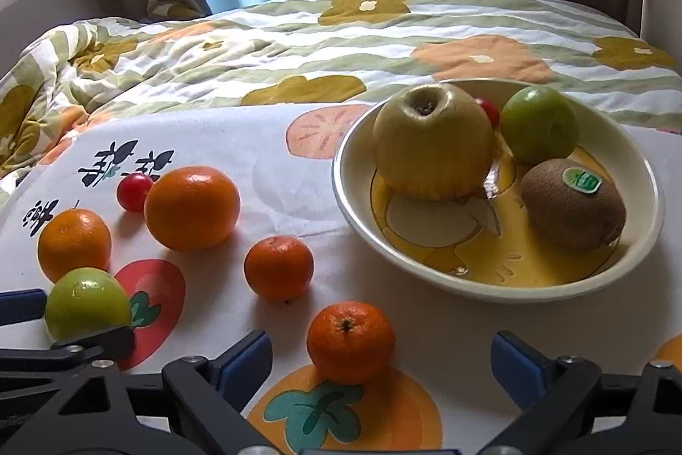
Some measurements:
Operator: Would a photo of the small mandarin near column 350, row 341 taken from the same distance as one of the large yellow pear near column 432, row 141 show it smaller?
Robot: Yes.
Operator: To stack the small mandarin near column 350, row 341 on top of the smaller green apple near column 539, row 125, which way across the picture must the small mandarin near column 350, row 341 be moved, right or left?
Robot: Right.
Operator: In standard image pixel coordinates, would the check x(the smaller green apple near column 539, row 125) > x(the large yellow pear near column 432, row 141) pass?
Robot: Yes.
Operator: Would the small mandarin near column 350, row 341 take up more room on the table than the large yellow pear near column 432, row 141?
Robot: No.
